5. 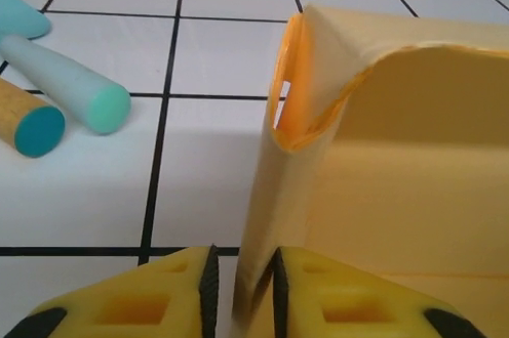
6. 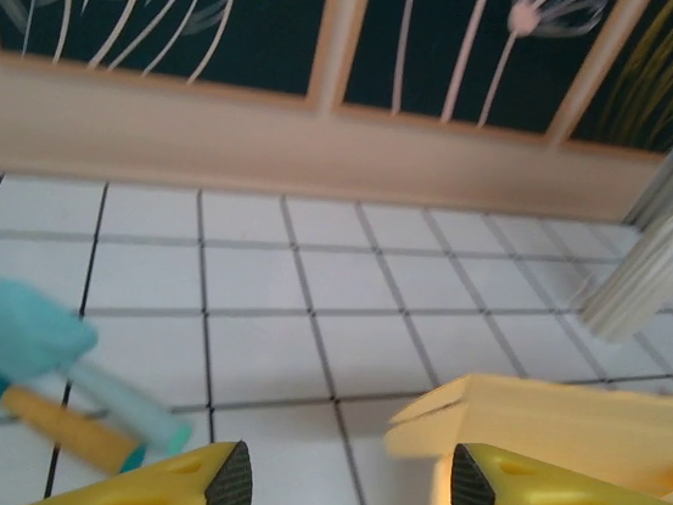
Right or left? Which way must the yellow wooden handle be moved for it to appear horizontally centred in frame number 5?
right

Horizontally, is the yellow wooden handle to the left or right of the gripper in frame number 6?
left

